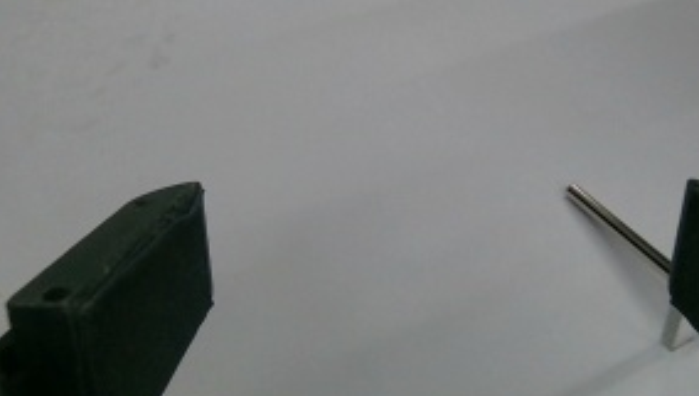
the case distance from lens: No case visible.
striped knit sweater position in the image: Not in the image.
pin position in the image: column 616, row 225
